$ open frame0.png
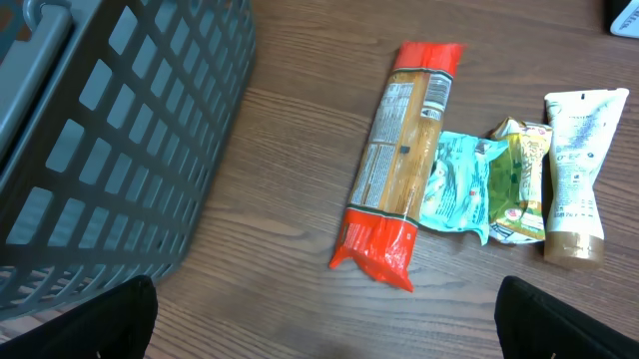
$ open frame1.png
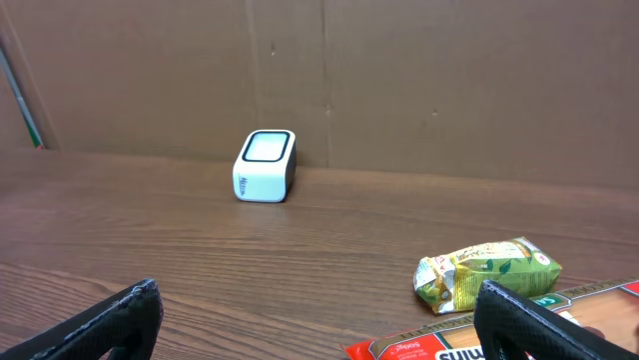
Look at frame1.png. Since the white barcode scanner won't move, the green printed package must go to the left in the image to meet it.
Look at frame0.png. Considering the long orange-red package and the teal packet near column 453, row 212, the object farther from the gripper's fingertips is the teal packet.
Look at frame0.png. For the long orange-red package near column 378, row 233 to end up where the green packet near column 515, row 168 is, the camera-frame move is 147 millimetres right, 66 millimetres up and 12 millimetres forward.
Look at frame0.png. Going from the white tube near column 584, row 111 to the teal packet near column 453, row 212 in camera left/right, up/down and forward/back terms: 166 millimetres left, 115 millimetres down and 31 millimetres back.
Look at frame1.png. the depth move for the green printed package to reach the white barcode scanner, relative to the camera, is farther
